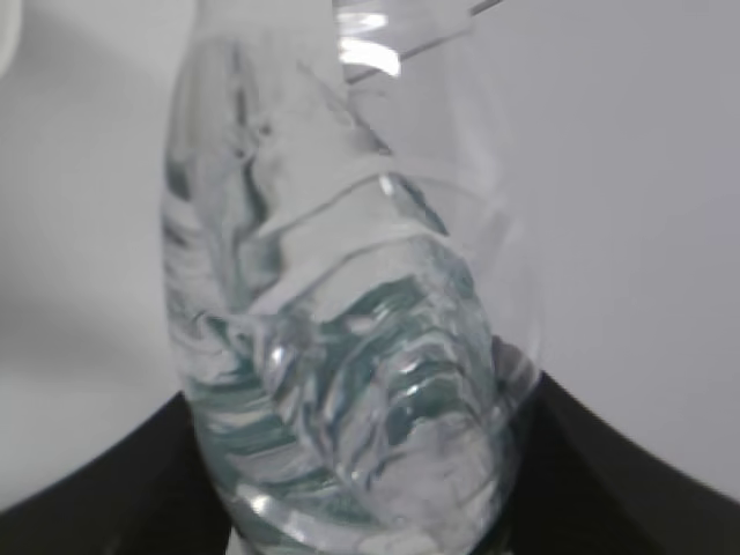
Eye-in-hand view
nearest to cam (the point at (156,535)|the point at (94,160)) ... point at (156,535)
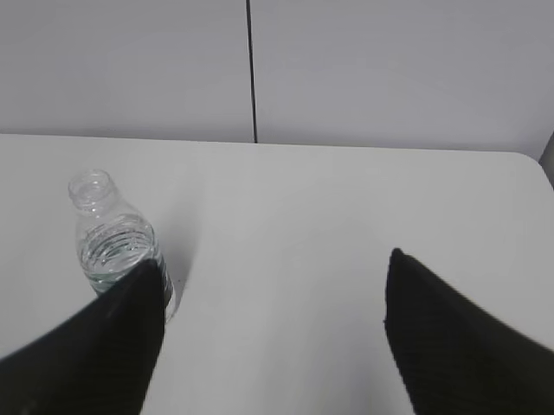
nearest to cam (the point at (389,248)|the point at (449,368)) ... point at (449,368)
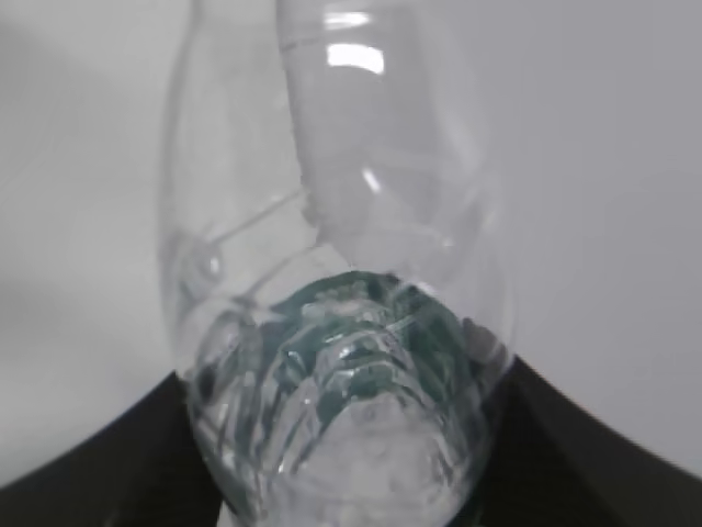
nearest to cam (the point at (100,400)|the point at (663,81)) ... point at (100,400)
